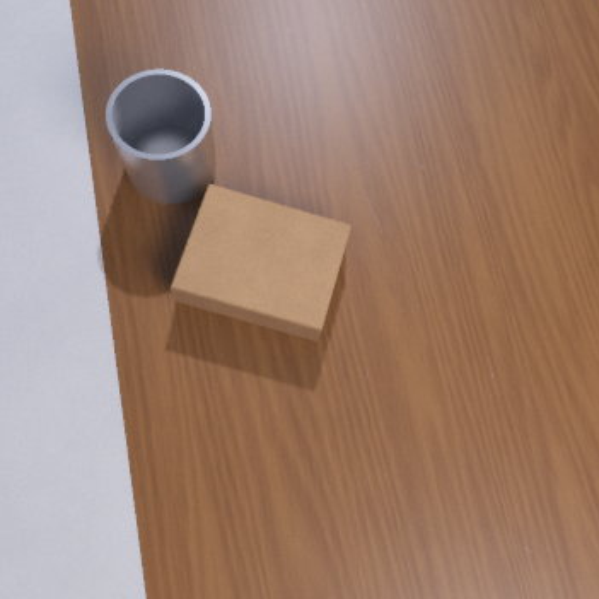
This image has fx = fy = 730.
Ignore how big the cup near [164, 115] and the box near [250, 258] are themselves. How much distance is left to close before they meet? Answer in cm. 0.8
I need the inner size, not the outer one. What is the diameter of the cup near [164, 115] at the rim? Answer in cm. 4.3
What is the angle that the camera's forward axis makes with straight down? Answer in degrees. 15
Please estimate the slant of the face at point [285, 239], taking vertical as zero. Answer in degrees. 90
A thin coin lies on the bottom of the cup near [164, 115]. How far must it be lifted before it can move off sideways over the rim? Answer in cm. 5.0
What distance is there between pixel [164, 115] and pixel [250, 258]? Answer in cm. 9.6
